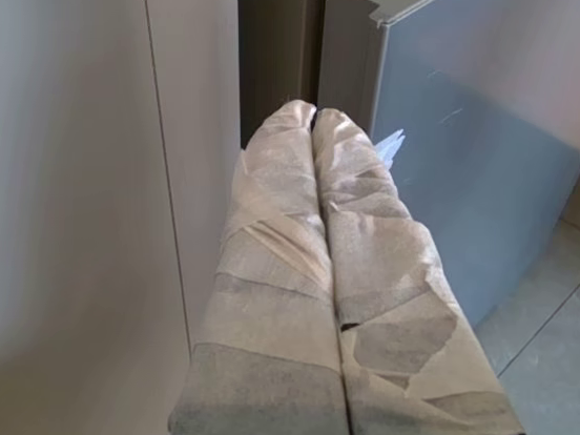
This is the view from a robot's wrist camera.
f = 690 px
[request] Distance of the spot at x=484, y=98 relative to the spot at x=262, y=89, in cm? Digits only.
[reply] 19.4
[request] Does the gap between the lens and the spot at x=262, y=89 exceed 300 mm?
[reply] Yes
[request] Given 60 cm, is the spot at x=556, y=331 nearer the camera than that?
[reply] No
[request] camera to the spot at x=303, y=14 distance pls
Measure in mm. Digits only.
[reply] 430
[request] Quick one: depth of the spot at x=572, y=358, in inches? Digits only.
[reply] 46.0
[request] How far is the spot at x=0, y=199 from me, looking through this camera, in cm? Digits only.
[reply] 36.1
